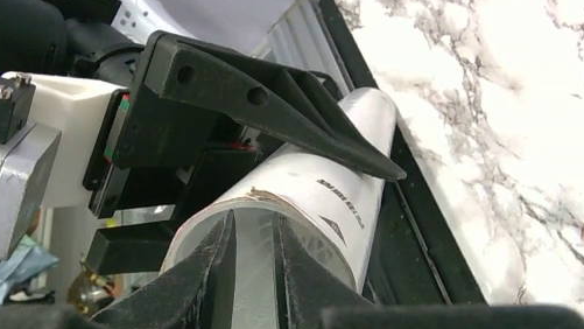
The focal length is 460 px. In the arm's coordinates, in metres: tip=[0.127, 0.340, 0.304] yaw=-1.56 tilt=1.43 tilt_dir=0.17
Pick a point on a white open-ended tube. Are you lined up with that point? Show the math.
White open-ended tube: pixel (330, 202)
Where the gripper would land if lowered vertically: (565, 322)
Gap right in the image ≈ 0.012 m (measured in the arm's xy plane; from this camera angle, the point appears left of the landing spot)
Gap up in the image ≈ 0.013 m
Image right, in the arm's axes = (cos(yaw), sin(yaw)) = (cos(-1.56), sin(-1.56)) = (0.011, -1.000)
Image up, in the arm's axes = (-sin(yaw), cos(yaw)) = (1.000, 0.011)
Move = gap right × image right + gap up × image up = 0.012 × (0.011, -1.000) + 0.013 × (1.000, 0.011) = (0.013, -0.012) m
Goal = tip + move = (0.127, 0.340) + (0.013, -0.012) = (0.140, 0.328) m
Length of the move = √(0.013² + (-0.012)²) = 0.018 m
Lined up (within 0.02 m)? 0.018 < 0.02, so yes
